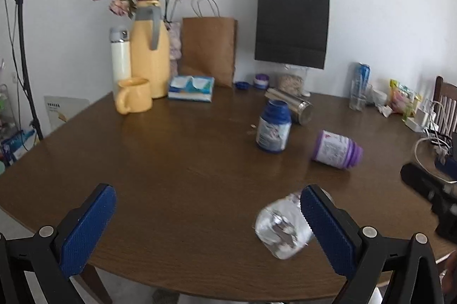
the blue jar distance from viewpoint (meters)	0.399
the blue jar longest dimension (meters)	0.105
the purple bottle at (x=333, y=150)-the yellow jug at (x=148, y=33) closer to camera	purple bottle
